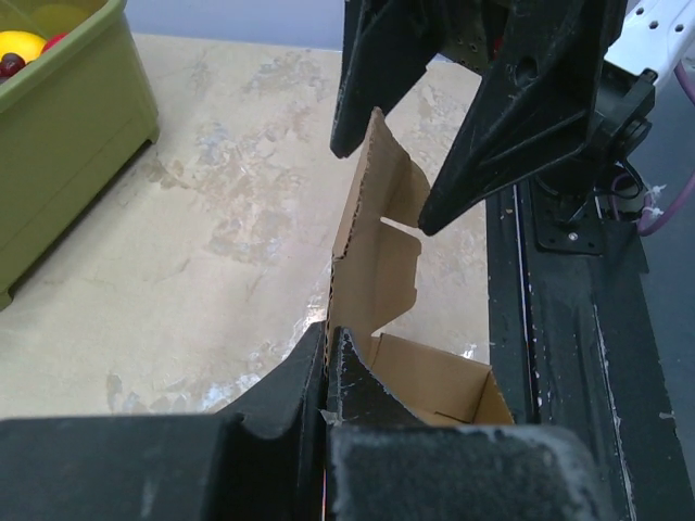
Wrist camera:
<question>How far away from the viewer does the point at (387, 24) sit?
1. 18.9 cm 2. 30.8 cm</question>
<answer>1. 18.9 cm</answer>
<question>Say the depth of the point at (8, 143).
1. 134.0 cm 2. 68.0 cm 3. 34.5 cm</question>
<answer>3. 34.5 cm</answer>
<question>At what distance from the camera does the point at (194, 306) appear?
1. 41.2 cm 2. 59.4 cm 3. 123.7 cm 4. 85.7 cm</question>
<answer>1. 41.2 cm</answer>
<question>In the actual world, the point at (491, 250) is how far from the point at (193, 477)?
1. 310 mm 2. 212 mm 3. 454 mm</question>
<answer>3. 454 mm</answer>
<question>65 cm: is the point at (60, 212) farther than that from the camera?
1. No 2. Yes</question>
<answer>1. No</answer>
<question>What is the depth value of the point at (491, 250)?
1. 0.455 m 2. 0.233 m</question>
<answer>1. 0.455 m</answer>
